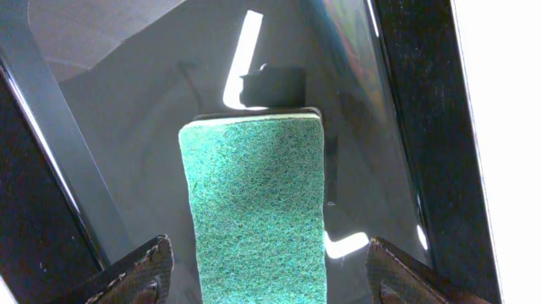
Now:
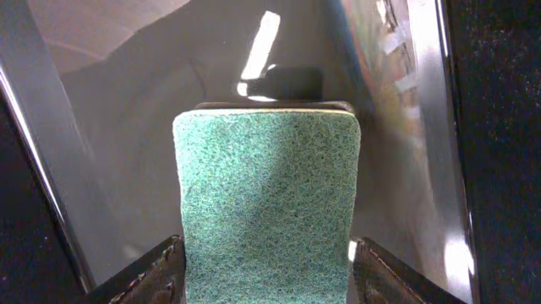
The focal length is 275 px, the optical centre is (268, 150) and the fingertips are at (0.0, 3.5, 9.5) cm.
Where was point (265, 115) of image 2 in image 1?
[249, 123]
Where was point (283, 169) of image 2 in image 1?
[266, 164]
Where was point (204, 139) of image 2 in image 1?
[204, 145]
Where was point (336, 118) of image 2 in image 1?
[304, 122]
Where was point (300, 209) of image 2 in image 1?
[282, 193]
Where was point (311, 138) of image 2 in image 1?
[285, 138]
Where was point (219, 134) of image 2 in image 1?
[215, 141]
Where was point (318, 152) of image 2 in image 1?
[292, 149]
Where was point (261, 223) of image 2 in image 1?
[253, 207]
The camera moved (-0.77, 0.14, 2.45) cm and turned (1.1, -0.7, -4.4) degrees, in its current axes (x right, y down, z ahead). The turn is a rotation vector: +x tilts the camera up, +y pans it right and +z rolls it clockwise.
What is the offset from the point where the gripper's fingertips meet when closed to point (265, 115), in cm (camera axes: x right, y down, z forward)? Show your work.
In image 1: (249, 123)
Lens distortion: small
Corrected for the turn = (249, 123) rotated by (-1.1, 0.7, 4.4) degrees = (254, 127)
Disparity in y = 127 - 115 = 12 px
Pixels from centre = 127 - 150 = -23 px
Depth = (focal length · move down - pixels from centre · move ahead) / disparity = (275 · 0.14 - (-23) · 2.45) / 12 = (38.5 - (-56.35)) / 12 = 94.85 / 12 = 7.9 cm
Right of the camera = (x - centre x) · depth / focal length = (265 - 268) · 7.9 / 275 = -0.1 cm
Down from the camera = (y - centre y) · depth / focal length = (115 - 150) · 7.9 / 275 = -1.0 cm
From the fingertips = (right, down, depth) - fingertips = (-0.1, -1.0, 7.9) - (0.0, 3.5, 9.5) = (-0.1, -4.5, -1.6) cm
Would closing now pinch that exact spot? no
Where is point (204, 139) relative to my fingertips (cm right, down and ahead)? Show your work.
In image 1: (204, 145)
Lens distortion: small
Corrected for the turn = (204, 145) rotated by (-1.1, 0.7, 4.4) degrees = (208, 146)
Disparity in y = 146 - 139 = 7 px, too small to triangulate
Depth ≈ 7.9 cm
Right of the camera = (x - centre x) · depth / focal length = (204 - 268) · 7.9 / 275 = -1.8 cm
Down from the camera = (y - centre y) · depth / focal length = (139 - 150) · 7.9 / 275 = -0.3 cm
From the fingertips = (right, down, depth) - fingertips = (-1.8, -0.3, 7.9) - (0.0, 3.5, 9.5) = (-1.8, -3.8, -1.6) cm
Would closing now pinch that exact spot? no
